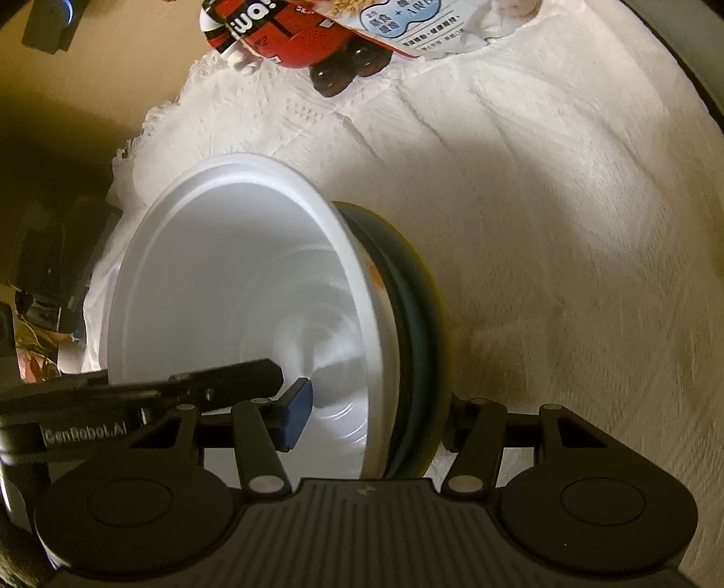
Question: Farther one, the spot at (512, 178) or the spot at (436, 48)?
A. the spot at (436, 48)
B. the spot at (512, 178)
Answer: A. the spot at (436, 48)

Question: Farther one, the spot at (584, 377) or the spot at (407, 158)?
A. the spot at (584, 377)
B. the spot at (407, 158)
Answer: B. the spot at (407, 158)

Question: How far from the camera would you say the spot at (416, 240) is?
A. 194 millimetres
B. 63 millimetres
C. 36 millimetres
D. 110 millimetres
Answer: A. 194 millimetres

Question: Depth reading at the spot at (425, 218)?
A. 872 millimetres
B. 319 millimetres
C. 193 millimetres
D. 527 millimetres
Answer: C. 193 millimetres

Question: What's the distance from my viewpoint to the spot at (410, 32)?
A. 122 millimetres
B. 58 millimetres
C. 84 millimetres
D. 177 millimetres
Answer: D. 177 millimetres

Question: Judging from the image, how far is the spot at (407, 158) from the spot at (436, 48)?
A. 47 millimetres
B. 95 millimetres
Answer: B. 95 millimetres

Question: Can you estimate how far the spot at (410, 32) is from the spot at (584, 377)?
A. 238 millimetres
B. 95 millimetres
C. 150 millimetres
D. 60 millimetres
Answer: A. 238 millimetres

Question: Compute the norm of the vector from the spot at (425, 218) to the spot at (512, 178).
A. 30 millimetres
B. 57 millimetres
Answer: B. 57 millimetres

